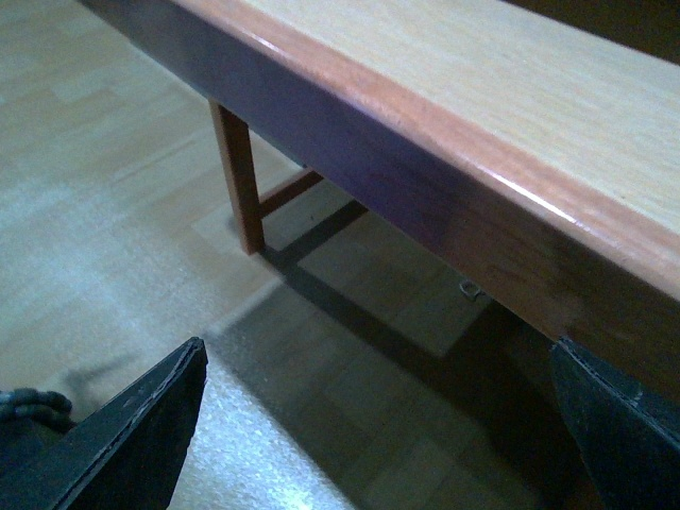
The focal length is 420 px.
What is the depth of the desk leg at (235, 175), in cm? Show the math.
Physical span ≈ 5.6 cm
Opposite edges: (225, 178), (253, 172)
Span in pixels = √((253 - 225)² + (178 - 172)²) = 29 px
Depth = focal length × physical span / span in pixels = 420 × 5.6 / 29 = 81.1 cm
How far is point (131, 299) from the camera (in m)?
0.92
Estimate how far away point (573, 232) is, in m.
0.11
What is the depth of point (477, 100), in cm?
17.9
